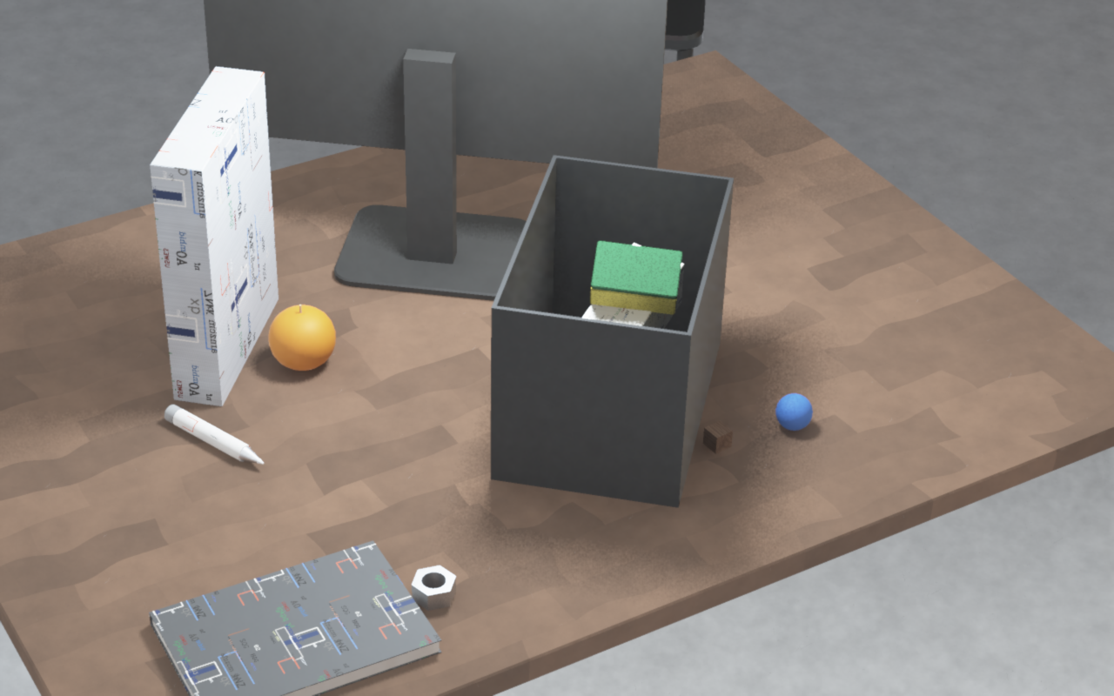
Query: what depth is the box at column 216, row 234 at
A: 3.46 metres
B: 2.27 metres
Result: B
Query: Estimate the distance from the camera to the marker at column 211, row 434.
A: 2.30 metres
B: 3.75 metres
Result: A
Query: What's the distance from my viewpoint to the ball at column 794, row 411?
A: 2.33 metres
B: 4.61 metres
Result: A
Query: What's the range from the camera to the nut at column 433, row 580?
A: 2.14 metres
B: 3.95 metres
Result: A
